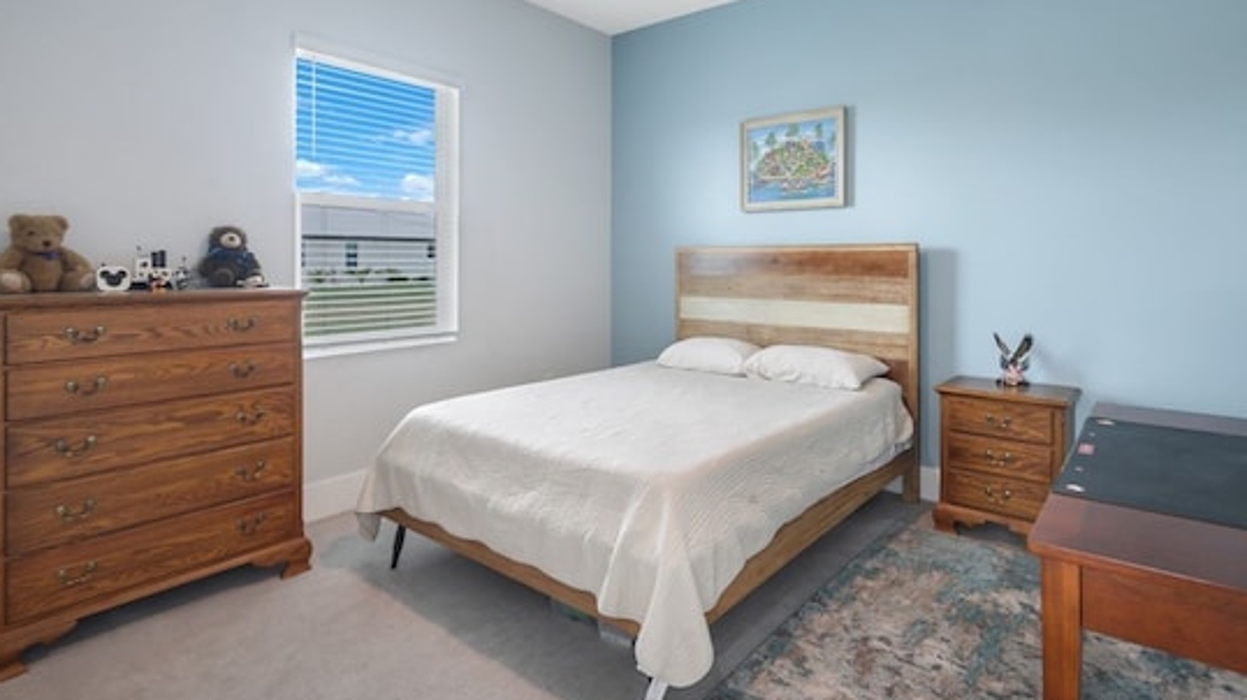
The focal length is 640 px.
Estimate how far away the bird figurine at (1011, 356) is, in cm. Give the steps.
Endpoints: (1026, 333), (1026, 383)
Actual size ≈ 24.1 cm
Size in pixels = 383 - 333 = 50 px
Depth = focal length · actual size / size in pixels = 640 · 24.1 / 50 = 308.5 cm
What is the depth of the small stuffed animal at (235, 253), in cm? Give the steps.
Endpoints: (195, 270), (263, 270)
Actual size ≈ 29.3 cm
Size in pixels = 263 - 195 = 68 px
Depth = focal length · actual size / size in pixels = 640 · 29.3 / 68 = 275.8 cm
